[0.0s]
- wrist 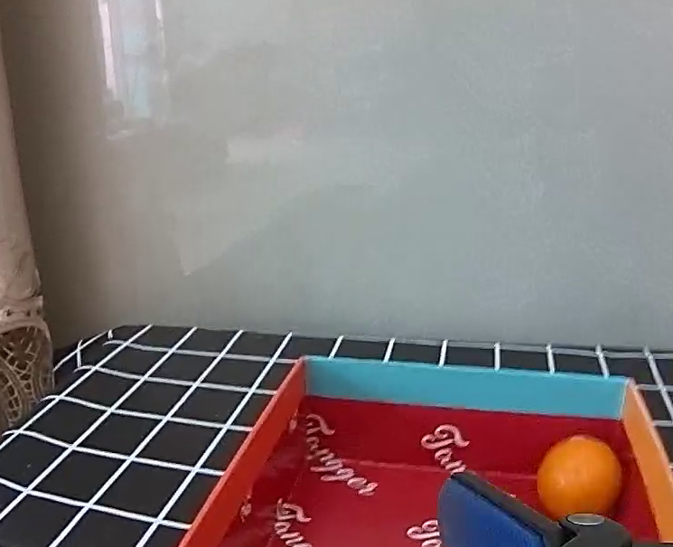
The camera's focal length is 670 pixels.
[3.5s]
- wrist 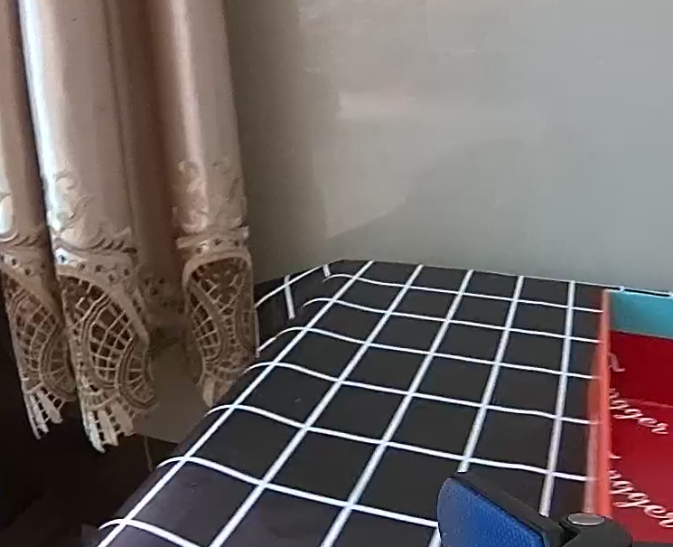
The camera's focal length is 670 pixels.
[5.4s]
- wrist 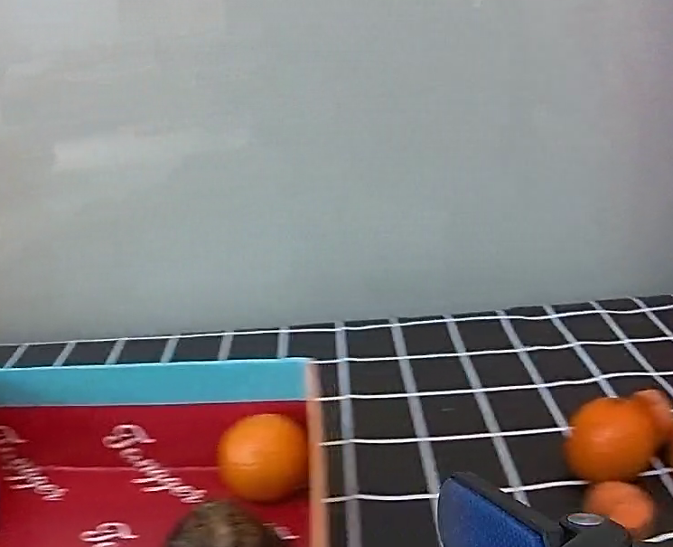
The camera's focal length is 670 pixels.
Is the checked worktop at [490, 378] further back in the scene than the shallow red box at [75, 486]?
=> Yes
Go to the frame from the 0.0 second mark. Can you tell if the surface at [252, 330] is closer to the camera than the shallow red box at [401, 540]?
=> No
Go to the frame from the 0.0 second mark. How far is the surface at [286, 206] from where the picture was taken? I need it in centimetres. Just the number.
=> 54.4
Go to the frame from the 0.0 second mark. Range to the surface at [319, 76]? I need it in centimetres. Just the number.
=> 51.1
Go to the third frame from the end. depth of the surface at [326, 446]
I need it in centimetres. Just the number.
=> 34.8
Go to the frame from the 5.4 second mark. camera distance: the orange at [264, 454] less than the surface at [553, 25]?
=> Yes
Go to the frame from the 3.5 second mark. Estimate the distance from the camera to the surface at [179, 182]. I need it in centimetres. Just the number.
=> 53.3
